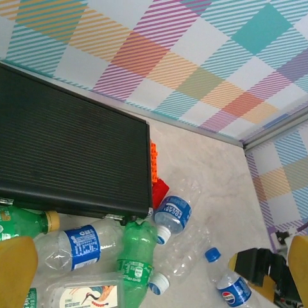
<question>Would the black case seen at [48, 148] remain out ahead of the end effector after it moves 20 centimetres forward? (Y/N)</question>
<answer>Y</answer>
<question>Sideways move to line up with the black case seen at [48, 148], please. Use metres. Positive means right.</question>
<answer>-0.166</answer>
